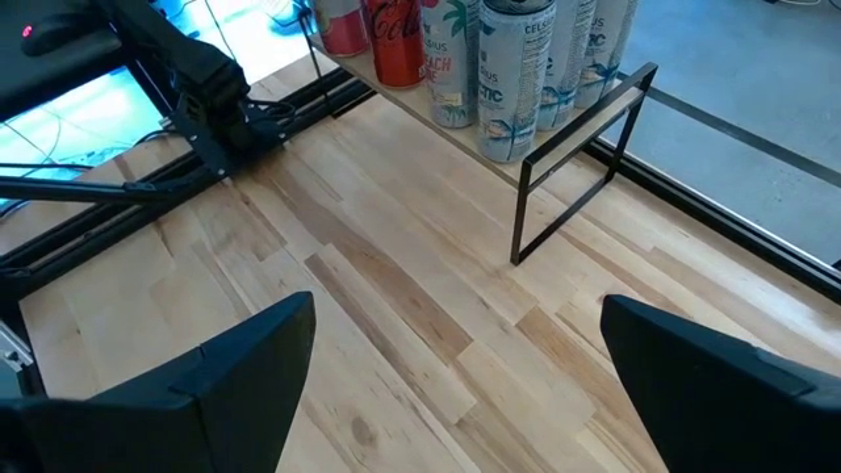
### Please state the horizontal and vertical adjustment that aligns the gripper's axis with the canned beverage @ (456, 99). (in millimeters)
16mm right; 35mm up

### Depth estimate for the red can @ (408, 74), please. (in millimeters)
491mm

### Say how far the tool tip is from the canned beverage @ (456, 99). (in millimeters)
359mm

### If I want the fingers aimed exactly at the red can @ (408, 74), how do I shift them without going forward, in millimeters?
36mm left; 59mm up

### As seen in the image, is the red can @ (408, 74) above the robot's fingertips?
yes

